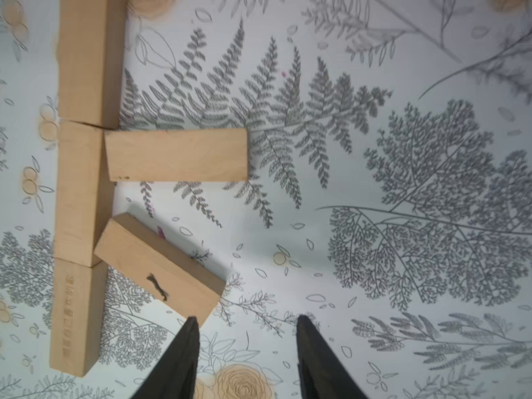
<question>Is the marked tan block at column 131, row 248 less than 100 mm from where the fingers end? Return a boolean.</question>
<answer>True</answer>
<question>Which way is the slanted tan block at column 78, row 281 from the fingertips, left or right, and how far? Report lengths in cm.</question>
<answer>Maybe 10.1 cm to the left.</answer>
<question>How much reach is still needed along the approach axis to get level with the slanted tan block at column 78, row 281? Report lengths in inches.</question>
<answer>Around 1.4 in to go.</answer>
